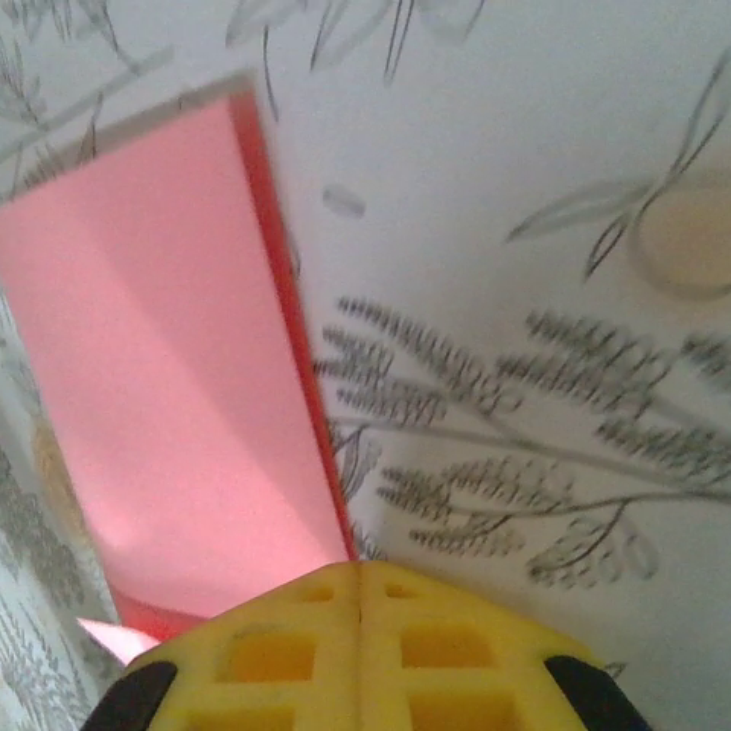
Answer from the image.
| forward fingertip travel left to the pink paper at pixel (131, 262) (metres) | 0.04 |
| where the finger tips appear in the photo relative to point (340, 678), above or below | above |
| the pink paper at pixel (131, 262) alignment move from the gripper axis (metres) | 0.04 left, 0.04 up |
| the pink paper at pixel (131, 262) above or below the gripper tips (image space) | above |
